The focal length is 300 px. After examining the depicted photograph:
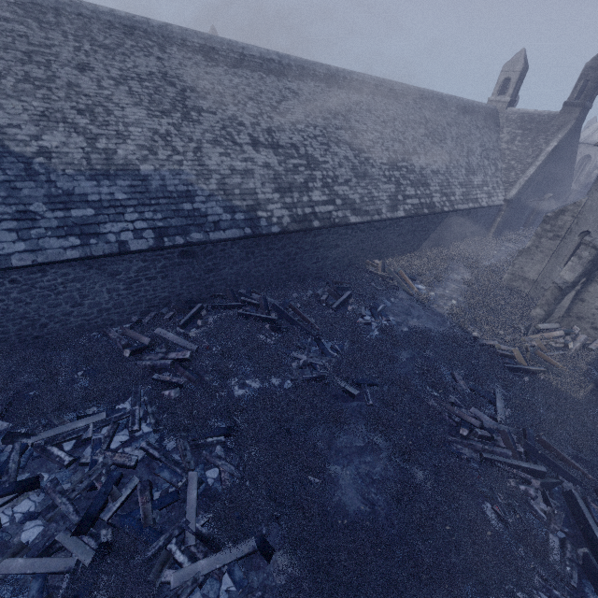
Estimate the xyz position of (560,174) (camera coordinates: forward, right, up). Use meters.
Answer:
(25.66, 22.41, 10.70)

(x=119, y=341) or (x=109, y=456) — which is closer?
(x=109, y=456)

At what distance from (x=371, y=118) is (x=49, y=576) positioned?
825 inches

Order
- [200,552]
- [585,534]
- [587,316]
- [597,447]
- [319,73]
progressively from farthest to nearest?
1. [319,73]
2. [587,316]
3. [597,447]
4. [585,534]
5. [200,552]

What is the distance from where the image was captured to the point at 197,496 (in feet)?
20.2

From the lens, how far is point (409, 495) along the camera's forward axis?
663 cm

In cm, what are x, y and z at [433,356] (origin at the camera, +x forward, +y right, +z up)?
(1087, 487, -209)

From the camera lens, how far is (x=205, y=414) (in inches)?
295

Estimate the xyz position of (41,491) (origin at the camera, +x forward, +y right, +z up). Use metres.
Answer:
(5.93, -5.10, -3.82)

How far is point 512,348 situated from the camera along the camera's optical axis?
10.9 metres

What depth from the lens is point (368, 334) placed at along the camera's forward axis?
35.9ft

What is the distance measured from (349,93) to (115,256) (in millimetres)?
15444

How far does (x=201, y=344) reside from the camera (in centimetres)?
951

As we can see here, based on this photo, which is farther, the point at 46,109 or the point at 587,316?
the point at 587,316

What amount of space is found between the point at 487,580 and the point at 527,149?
2854 cm

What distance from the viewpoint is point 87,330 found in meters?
9.50

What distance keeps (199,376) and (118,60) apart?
442 inches

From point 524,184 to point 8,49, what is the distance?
1124 inches

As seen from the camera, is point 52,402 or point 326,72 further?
point 326,72

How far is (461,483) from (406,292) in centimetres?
907

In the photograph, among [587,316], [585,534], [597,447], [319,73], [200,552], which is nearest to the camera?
[200,552]

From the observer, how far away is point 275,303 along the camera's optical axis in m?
11.2

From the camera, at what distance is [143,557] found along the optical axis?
5117 millimetres
